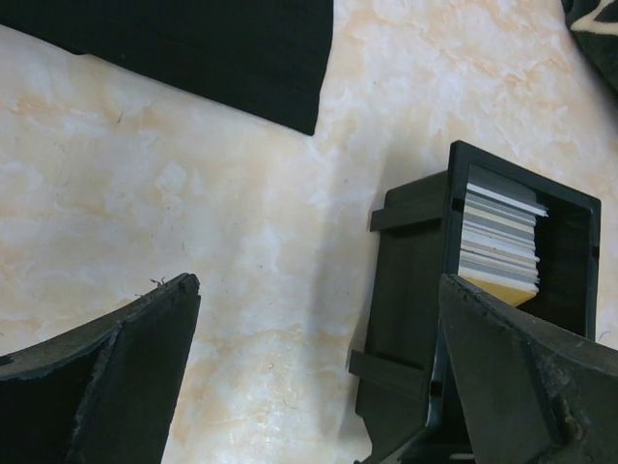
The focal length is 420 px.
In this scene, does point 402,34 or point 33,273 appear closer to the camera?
point 33,273

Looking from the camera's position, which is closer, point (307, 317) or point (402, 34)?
point (307, 317)

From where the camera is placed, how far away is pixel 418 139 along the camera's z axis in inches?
11.88

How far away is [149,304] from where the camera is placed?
113mm

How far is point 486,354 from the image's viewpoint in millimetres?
107

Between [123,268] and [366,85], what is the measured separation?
19.5 cm

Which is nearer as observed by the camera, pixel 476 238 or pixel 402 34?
pixel 476 238

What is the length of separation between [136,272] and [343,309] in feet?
0.402

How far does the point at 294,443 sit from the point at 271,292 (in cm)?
8.8

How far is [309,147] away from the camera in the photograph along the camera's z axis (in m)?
0.265

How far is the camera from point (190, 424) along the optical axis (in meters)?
0.218

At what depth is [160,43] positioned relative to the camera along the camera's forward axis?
225 millimetres

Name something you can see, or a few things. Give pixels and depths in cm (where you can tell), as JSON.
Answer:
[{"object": "flat black cloth", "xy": [191, 48], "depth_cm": 23.1}, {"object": "tan card", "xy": [502, 291]}]

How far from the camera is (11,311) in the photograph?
0.193 m

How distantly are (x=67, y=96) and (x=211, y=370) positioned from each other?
161 mm

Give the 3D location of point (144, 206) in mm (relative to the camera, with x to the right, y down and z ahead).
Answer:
(-87, -13, 222)

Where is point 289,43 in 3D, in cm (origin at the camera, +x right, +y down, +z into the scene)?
(-1.2, -11.6, 25.5)

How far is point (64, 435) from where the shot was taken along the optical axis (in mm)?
73
